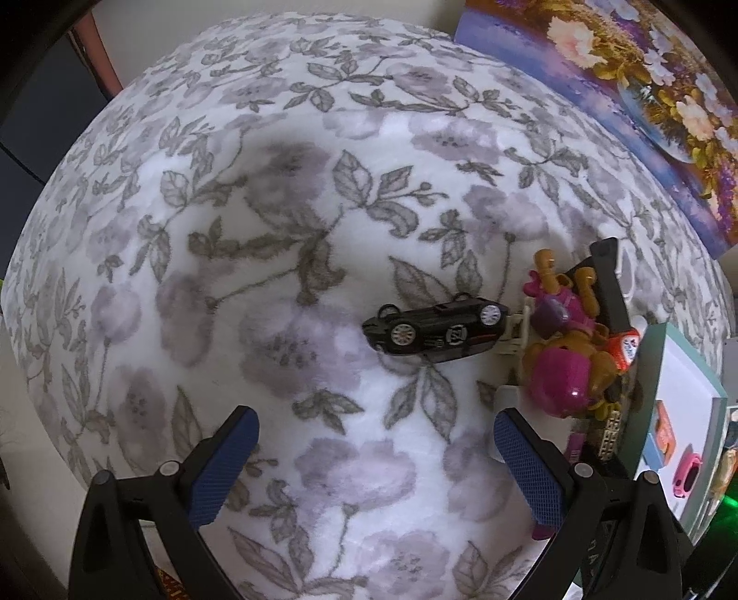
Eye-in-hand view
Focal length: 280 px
Q1. Let me check the distance from the spot at x=151, y=230 to the spot at x=466, y=558.
(A) 3.0 inches (B) 12.7 inches (C) 1.5 inches (D) 6.2 inches
A1. (B)

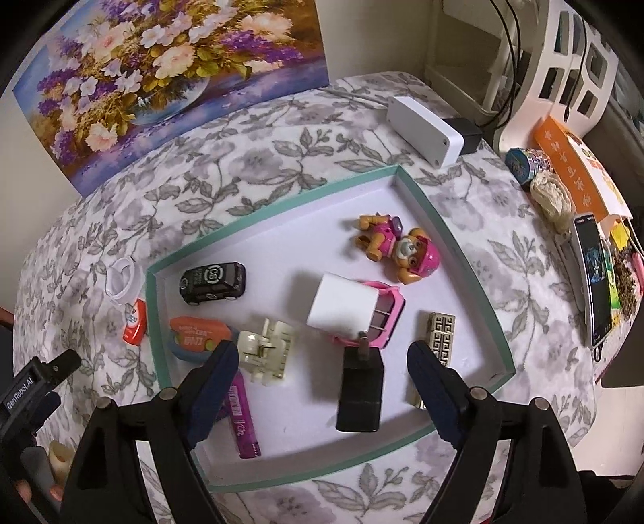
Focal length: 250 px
Q2. Let me check the distance from the spot at x=180, y=306 to the spot at x=320, y=216.
(A) 6.8 inches (B) 21.9 inches (C) 3.8 inches (D) 12.2 inches
A2. (A)

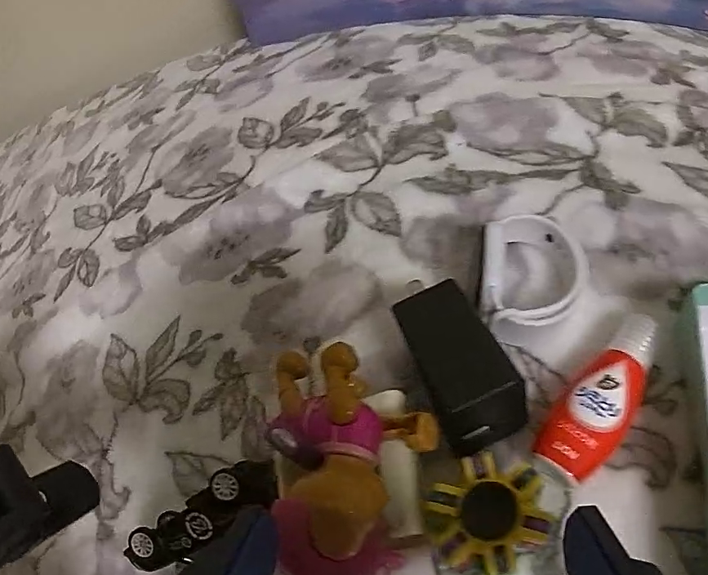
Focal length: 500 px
Q3. Let me check the distance from the spot at x=603, y=304 to the spot at x=86, y=21.
(A) 24.0 inches (B) 15.6 inches
A3. (A)

